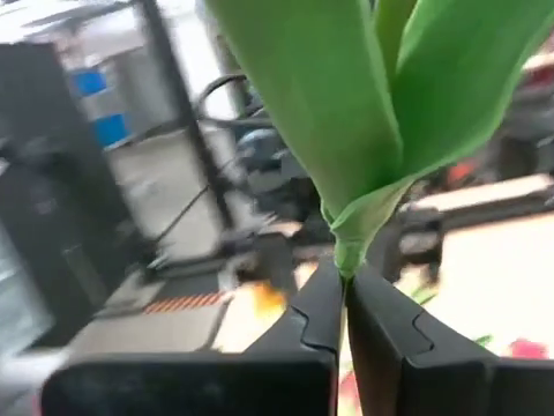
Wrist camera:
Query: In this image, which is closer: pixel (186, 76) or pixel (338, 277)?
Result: pixel (338, 277)
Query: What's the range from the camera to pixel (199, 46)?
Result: 478.1 centimeters
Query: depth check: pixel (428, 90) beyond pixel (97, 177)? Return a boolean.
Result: false
